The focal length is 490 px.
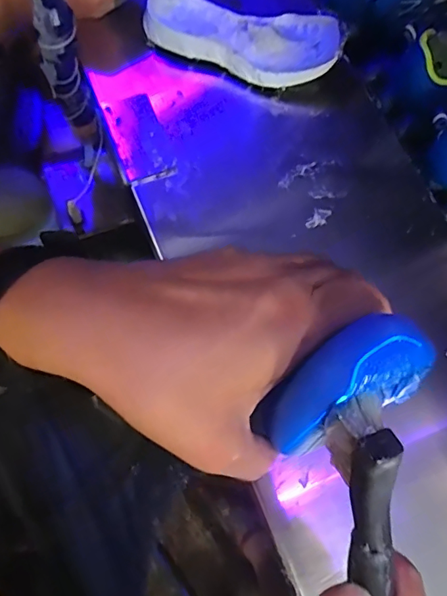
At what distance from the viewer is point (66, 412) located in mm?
463

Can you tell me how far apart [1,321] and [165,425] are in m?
0.078

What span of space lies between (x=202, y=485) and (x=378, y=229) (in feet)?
2.388

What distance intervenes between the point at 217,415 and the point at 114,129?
32.2cm

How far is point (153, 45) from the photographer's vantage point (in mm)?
470

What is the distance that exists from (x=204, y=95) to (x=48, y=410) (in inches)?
12.82

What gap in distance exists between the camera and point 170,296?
0.654 feet

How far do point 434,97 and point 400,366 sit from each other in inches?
14.94

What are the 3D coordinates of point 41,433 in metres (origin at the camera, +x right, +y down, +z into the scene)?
(-0.164, 0.122, 0.451)

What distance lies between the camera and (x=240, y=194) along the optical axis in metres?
0.420

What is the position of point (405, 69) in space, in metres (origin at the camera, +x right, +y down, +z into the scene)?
(0.178, -0.223, 0.476)

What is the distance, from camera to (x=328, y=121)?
45.8 centimetres

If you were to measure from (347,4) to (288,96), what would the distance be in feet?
0.510

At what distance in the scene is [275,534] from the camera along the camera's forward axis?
1.073ft

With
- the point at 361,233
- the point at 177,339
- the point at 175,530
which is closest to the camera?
the point at 177,339

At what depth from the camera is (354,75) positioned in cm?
51.4

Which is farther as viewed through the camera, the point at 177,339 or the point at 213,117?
the point at 213,117

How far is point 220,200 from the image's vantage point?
41.8 centimetres

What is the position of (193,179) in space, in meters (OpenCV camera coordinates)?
(-0.025, -0.102, 0.428)

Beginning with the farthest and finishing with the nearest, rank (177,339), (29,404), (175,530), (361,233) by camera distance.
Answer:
(175,530) > (29,404) > (361,233) > (177,339)

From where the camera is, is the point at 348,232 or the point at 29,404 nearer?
the point at 348,232

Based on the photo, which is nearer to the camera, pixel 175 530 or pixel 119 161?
pixel 119 161

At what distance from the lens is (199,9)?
47.7 centimetres
